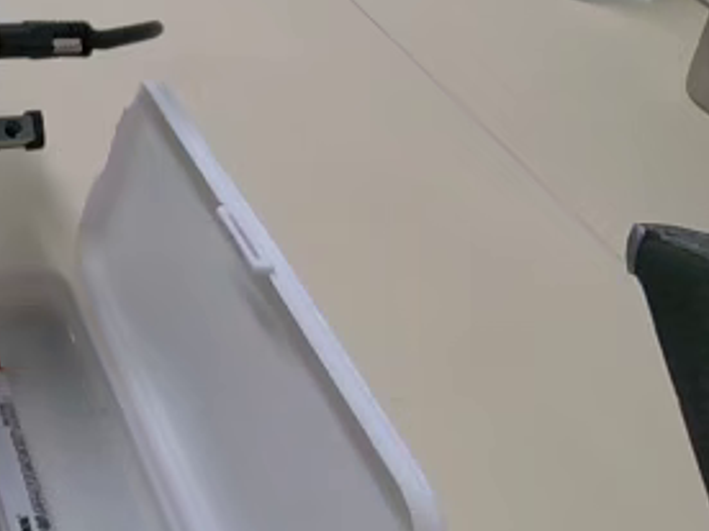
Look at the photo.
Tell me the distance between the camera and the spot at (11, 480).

I'd say 30.8 centimeters.

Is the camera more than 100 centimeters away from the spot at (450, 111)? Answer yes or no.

No.

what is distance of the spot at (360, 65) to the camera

I'd estimate 54.5 centimeters.

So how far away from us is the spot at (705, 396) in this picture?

Roughly 9.7 centimeters from the viewpoint.

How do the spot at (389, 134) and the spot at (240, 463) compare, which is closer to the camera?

The spot at (240, 463) is the nearer one.

